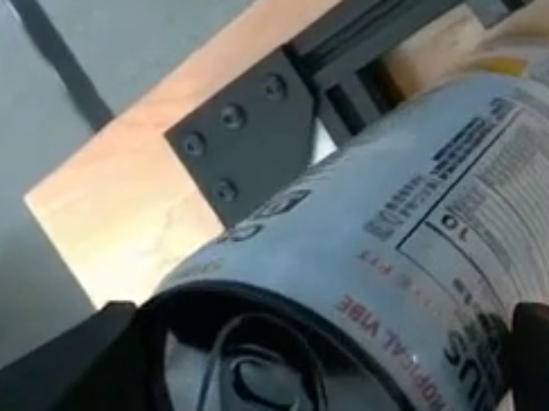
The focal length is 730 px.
Point to a shiny can, then give the depth in millimeters.
=> 382,335, 91 mm
Now find how far the point at 457,145 is from the point at 466,3. Reply in plain English.
=> Just about 78 mm.
